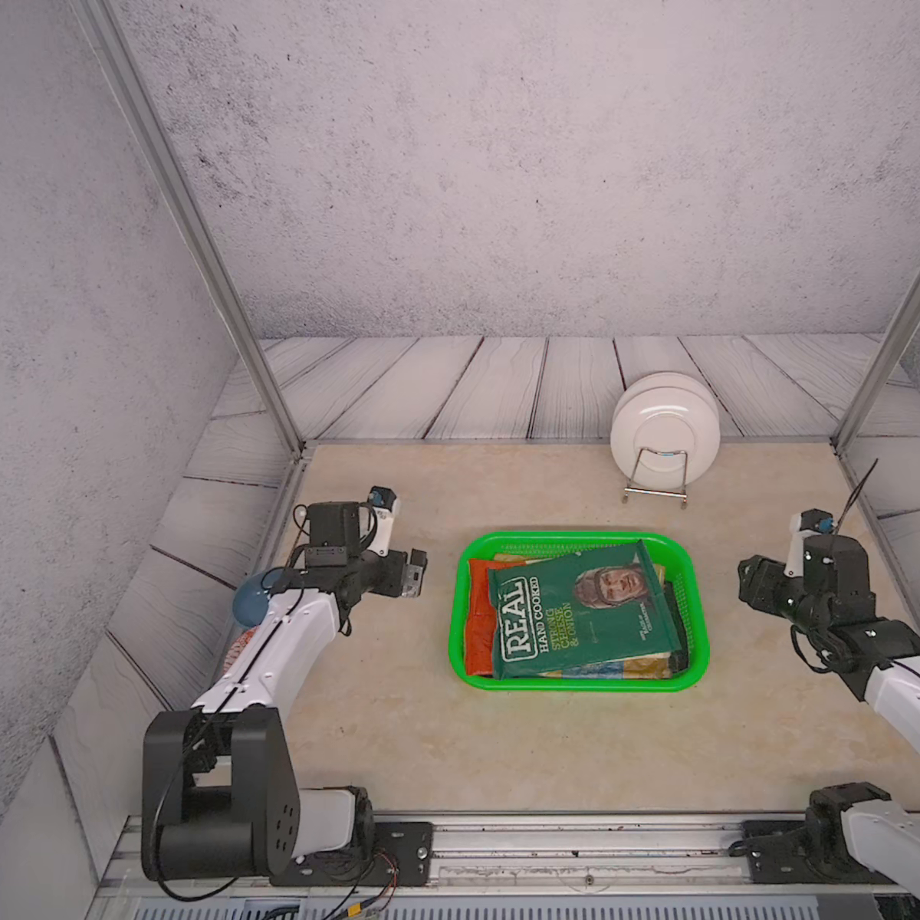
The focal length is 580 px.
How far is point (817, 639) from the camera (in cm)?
61.7
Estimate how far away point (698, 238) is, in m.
0.94
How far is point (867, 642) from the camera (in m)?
0.58
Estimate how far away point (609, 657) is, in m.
0.80
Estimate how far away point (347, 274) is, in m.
0.98
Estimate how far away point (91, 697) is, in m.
0.71
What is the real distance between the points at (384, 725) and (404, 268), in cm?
73.3
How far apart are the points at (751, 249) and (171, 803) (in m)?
1.02
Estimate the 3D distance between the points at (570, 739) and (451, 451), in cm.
63.3
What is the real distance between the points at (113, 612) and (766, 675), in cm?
92.7
